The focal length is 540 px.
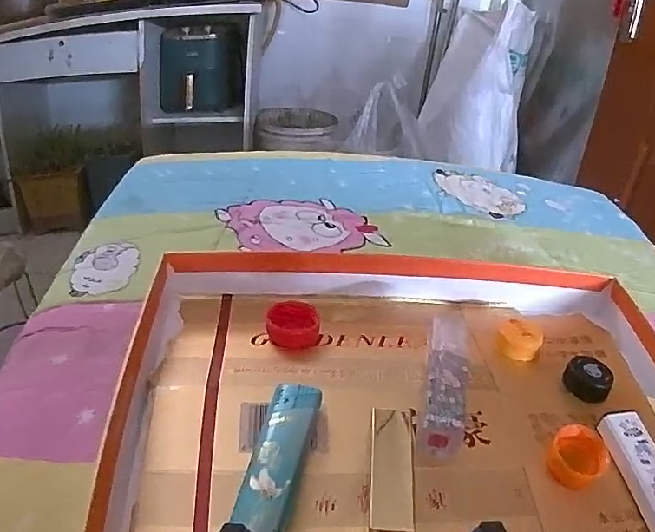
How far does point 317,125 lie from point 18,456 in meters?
1.749

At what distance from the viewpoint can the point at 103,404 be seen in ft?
0.810

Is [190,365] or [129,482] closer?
[129,482]

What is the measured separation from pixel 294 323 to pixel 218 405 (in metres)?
0.070

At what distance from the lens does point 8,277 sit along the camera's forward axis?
3.377 feet

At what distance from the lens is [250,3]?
4.496 feet

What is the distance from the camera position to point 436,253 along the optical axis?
0.398 metres

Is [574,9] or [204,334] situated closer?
[204,334]

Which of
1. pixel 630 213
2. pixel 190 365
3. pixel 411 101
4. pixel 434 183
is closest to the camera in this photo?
pixel 190 365

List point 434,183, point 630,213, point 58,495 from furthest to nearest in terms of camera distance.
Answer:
point 630,213 → point 434,183 → point 58,495

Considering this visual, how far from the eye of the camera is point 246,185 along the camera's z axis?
48.7 cm

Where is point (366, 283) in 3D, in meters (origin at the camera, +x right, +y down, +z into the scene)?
(0.024, 0.011, 0.328)

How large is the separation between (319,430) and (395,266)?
0.406ft

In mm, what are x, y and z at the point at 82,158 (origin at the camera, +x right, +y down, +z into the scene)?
(-839, -412, 1698)

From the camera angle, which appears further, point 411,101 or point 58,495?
point 411,101

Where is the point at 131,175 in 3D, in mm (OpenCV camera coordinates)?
(-197, -99, 513)

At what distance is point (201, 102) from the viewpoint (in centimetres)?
162.6

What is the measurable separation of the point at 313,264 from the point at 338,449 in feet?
0.407

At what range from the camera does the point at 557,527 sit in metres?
0.199

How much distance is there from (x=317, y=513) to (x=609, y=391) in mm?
186

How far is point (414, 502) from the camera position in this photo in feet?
0.688

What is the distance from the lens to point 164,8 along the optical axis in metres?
1.349

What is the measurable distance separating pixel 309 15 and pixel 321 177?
5.137 ft
